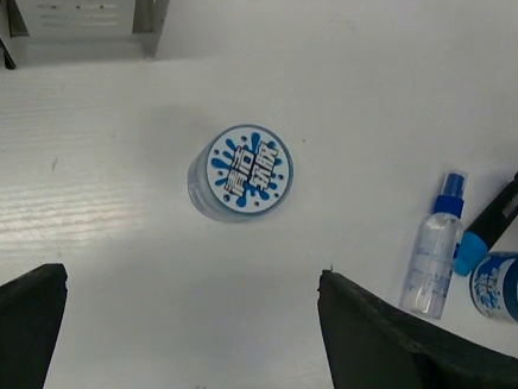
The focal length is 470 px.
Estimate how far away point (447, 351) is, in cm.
8.1
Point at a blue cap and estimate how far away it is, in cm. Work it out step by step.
Location: (473, 250)
Edge pixels: (464, 275), (478, 236)
Span in the image = sqrt((478 - 464)**2 + (275 - 236)**2) = 41 px
Actual span ~ 3.7 cm
Distance = focal length * actual span / span in the image = 470 * 3.7 / 41 = 42.4 cm
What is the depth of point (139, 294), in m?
0.37
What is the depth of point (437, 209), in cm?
40.6
